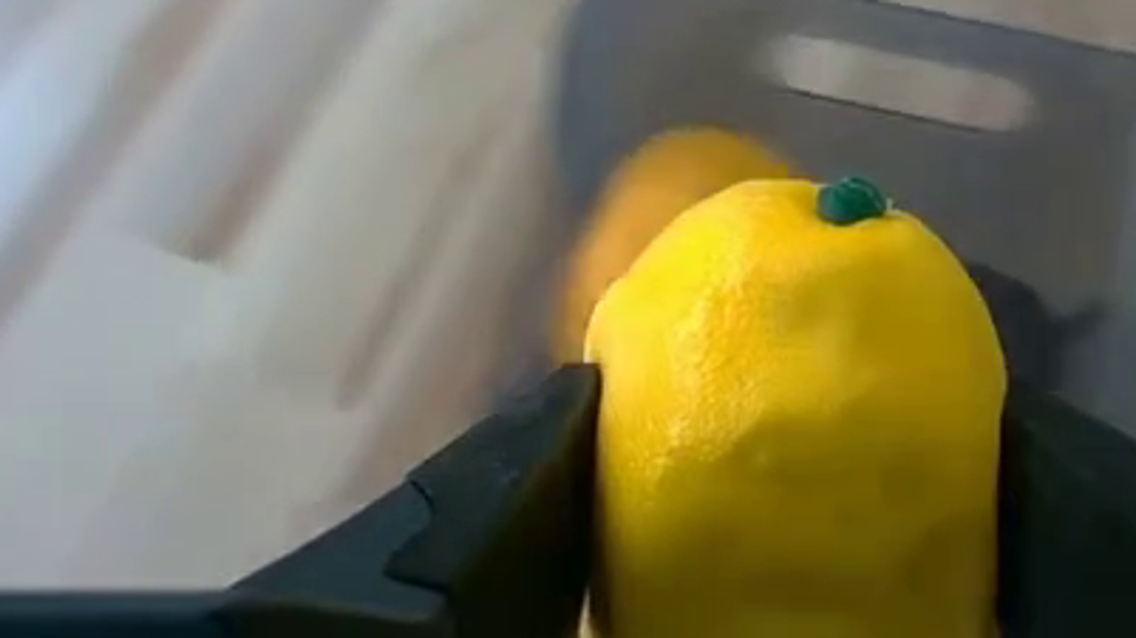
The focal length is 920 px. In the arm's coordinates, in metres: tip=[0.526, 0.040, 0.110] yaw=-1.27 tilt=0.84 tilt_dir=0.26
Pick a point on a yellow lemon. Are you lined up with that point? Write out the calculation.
Yellow lemon: pixel (797, 429)
Where the gripper would land if lowered straight down: (787, 412)
Error right in the picture ≈ -0.002 m
Error up in the picture ≈ -0.010 m
Picture right, in the arm's axes = (cos(yaw), sin(yaw)) = (cos(-1.27), sin(-1.27)) = (0.296, -0.955)
Picture up, in the arm's axes = (-sin(yaw), cos(yaw)) = (0.955, 0.296)
Move = error right × picture right + error up × picture up = -0.002 × (0.296, -0.955) + (-0.010) × (0.955, 0.296) = (-0.010, -0.001) m
New position = tip + move = (0.526, 0.040) + (-0.010, -0.001) = (0.516, 0.039) m
Length of the move = √((-0.010)² + (-0.001)²) = 0.010 m
Lined up (within 0.02 m)? 0.010 < 0.02, so yes
